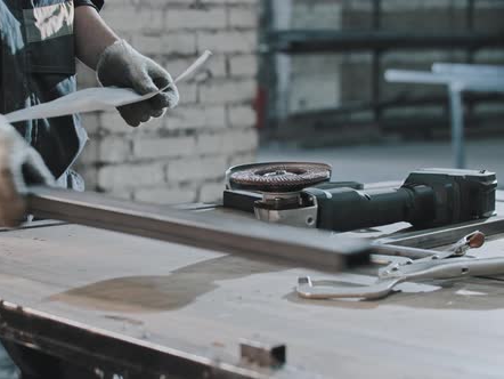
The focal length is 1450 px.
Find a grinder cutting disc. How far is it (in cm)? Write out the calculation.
Location: (278, 176)
Endpoints: (229, 179), (330, 172)
Apparent size = √((330 − 229)² + (179 − 172)²) = 101 px
True size ≈ 13.5 cm
Distance from the camera = focal length × true size / apparent size = 1450 × 13.5 / 101 = 193.8 cm
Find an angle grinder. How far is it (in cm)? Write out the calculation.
Location: (356, 201)
Endpoints: (224, 194), (493, 201)
Apparent size = √((493 − 224)² + (201 − 194)²) = 269 px
True size ≈ 35.1 cm
Distance from the camera = focal length × true size / apparent size = 1450 × 35.1 / 269 = 189.2 cm
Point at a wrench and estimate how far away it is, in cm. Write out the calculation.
Location: (413, 273)
Endpoints: (301, 296), (502, 259)
Apparent size = √((502 − 301)² + (296 − 259)²) = 204 px
True size ≈ 22.8 cm
Distance from the camera = focal length × true size / apparent size = 1450 × 22.8 / 204 = 162.1 cm
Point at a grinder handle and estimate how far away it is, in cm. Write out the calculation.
Location: (371, 207)
Endpoints: (317, 210), (433, 203)
Apparent size = √((433 − 317)² + (210 − 203)²) = 116 px
True size ≈ 15.0 cm
Distance from the camera = focal length × true size / apparent size = 1450 × 15.0 / 116 = 187.5 cm
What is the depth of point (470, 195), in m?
1.919
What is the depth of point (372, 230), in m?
1.944
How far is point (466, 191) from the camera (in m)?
1.918
